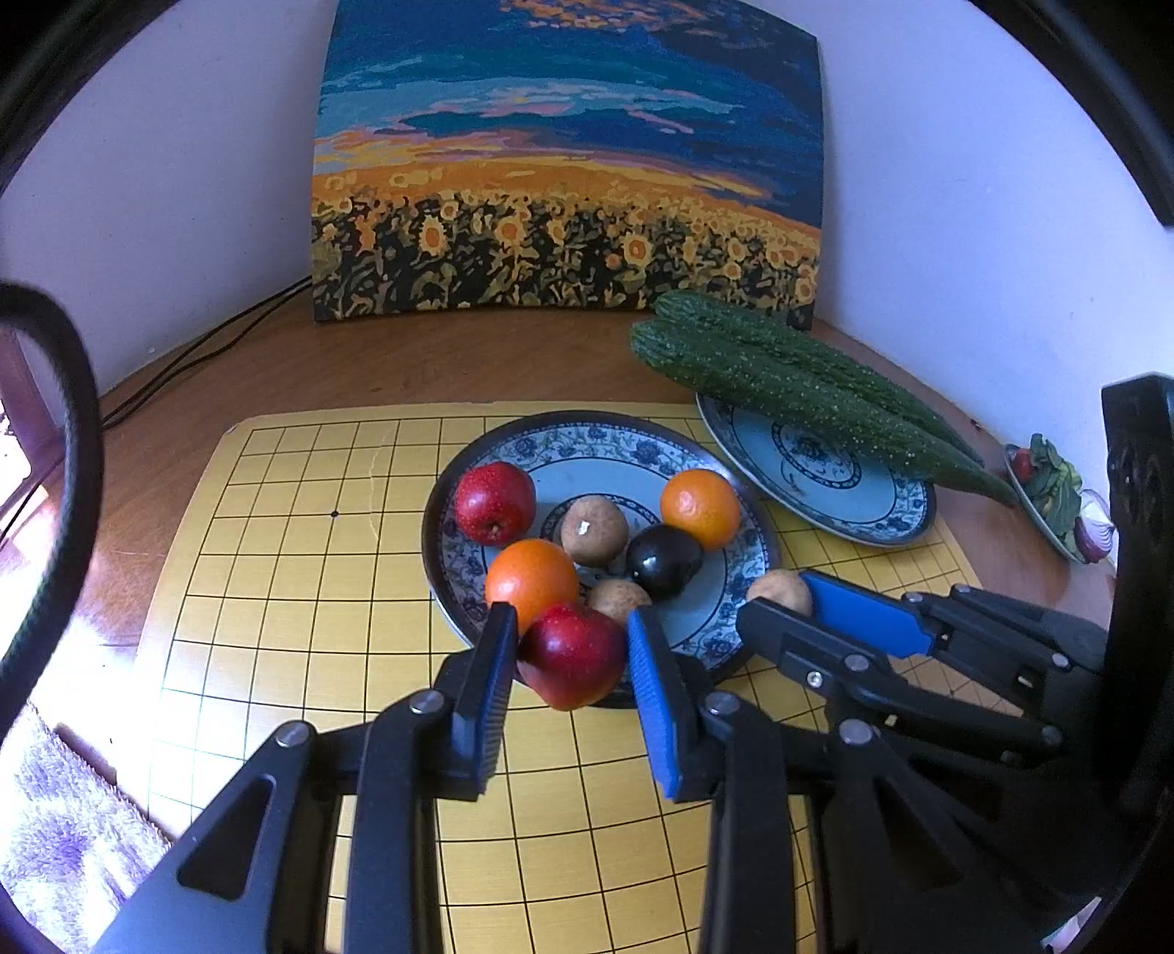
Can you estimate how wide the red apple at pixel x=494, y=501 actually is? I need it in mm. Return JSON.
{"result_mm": 31}
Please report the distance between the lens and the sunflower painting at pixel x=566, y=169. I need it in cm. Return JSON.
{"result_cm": 29.8}
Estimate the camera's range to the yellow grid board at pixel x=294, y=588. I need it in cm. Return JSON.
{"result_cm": 15.7}
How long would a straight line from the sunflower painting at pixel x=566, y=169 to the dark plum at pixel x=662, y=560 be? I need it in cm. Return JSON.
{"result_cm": 32.7}
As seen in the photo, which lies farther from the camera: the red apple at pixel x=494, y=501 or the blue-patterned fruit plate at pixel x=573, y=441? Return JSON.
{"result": "blue-patterned fruit plate"}
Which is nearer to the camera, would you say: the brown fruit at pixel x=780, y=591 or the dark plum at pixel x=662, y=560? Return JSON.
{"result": "brown fruit"}
